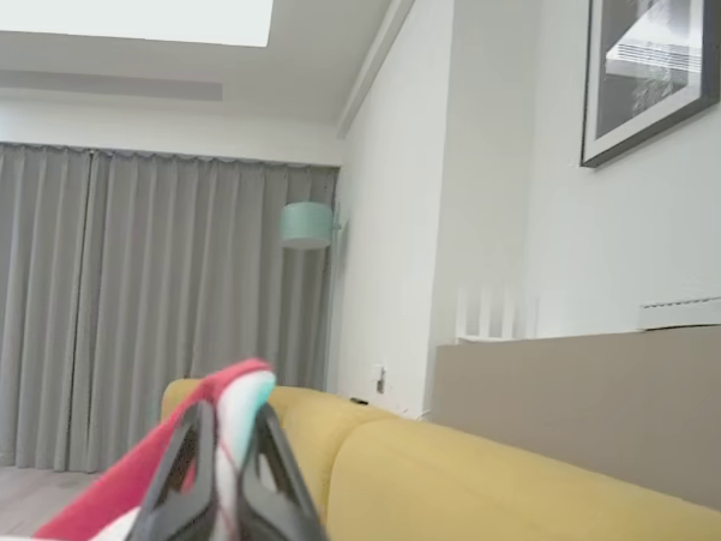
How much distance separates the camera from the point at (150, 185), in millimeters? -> 3682 millimeters.
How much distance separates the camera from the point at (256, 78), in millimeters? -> 3400 millimeters.
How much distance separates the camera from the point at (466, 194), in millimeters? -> 1979 millimeters.
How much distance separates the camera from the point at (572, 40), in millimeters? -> 1907 millimeters.
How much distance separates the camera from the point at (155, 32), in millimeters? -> 2949 millimeters.
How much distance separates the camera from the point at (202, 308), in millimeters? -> 3653 millimeters.
